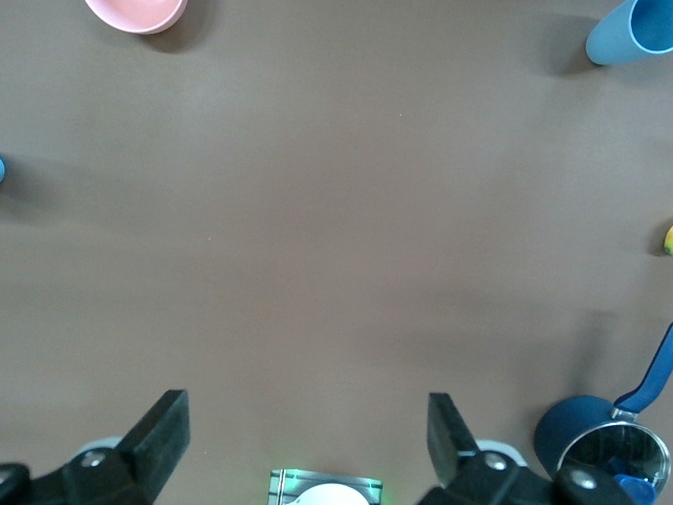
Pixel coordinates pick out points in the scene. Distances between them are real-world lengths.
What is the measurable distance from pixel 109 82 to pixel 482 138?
0.537 meters

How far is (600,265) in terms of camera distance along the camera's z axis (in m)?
0.631

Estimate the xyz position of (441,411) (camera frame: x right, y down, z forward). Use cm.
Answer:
(3.3, 5.1, 13.2)

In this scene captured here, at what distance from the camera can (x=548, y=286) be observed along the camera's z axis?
0.638 m

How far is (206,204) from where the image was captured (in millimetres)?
608

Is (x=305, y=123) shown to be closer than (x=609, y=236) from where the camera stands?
Yes

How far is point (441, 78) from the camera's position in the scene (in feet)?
1.872

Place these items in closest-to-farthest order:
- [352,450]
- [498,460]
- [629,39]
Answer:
[498,460] → [629,39] → [352,450]

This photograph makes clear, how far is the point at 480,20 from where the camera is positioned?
0.555 m

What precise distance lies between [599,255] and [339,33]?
1.682ft

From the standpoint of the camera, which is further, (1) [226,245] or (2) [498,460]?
(1) [226,245]

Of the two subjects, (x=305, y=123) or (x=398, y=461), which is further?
(x=398, y=461)

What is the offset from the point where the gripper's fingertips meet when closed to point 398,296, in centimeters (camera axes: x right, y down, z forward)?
(10.3, 0.6, 47.7)

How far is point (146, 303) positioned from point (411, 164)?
0.464 meters

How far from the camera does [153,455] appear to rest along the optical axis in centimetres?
12.1

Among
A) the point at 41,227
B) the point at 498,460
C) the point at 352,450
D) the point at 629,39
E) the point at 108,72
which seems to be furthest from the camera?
the point at 352,450

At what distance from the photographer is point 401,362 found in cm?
66.5

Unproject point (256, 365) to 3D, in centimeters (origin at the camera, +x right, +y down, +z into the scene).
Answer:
(-13.6, 18.3, 66.6)

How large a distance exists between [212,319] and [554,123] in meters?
0.595

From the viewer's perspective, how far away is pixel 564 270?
0.633 m

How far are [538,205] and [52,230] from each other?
741 mm

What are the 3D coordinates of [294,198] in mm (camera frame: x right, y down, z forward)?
(-66, -83, 606)

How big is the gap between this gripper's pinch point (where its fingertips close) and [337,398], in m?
0.547

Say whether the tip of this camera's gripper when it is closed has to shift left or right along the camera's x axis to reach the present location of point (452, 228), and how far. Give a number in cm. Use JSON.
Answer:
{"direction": "right", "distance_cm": 18.3}

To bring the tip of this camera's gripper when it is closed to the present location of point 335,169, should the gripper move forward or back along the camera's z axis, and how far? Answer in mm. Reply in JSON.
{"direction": "forward", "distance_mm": 434}

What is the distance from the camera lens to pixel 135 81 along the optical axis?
56.9 cm

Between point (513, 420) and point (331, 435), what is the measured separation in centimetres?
31.2
